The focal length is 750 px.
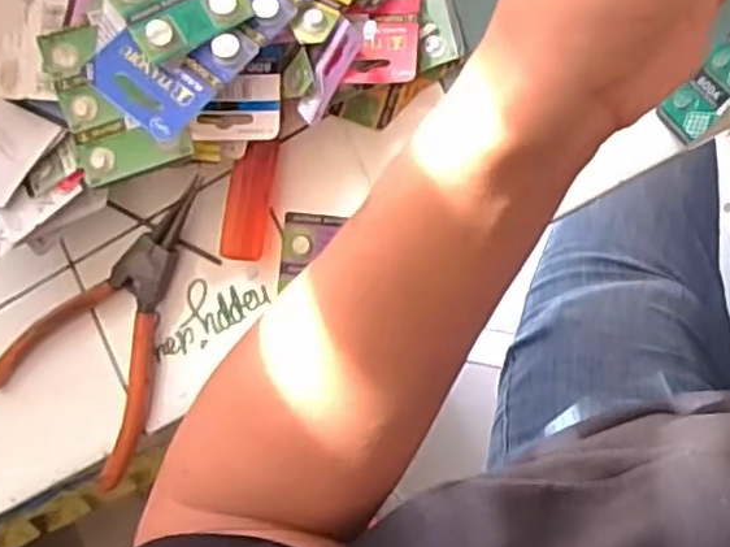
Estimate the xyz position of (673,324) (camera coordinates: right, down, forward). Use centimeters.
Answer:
(21.4, 3.6, 48.9)

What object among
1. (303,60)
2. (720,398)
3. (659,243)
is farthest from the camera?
(659,243)

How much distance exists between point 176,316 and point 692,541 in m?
0.29

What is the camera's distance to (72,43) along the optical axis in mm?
379

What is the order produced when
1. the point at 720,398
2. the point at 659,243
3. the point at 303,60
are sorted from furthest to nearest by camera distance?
1. the point at 659,243
2. the point at 720,398
3. the point at 303,60

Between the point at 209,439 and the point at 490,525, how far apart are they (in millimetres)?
108

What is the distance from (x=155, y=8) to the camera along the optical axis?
354mm

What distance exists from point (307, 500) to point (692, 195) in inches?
15.38

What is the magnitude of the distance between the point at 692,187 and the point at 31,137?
1.409 feet

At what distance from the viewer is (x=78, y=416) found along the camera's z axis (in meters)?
0.46

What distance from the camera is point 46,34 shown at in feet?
1.25

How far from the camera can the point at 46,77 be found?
0.38 metres

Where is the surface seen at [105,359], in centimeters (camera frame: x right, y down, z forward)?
(-13.3, 4.4, 45.4)

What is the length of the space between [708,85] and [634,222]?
8.86 inches

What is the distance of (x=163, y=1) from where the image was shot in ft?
1.16

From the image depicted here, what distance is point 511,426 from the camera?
21.00 inches

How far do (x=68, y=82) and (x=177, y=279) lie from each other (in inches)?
4.41

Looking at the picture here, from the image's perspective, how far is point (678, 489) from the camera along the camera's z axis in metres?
0.26

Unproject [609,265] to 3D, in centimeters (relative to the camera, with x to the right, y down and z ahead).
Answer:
(17.9, -0.5, 52.0)

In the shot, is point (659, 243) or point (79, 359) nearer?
point (79, 359)

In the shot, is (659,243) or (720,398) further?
(659,243)

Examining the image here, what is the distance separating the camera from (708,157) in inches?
21.86
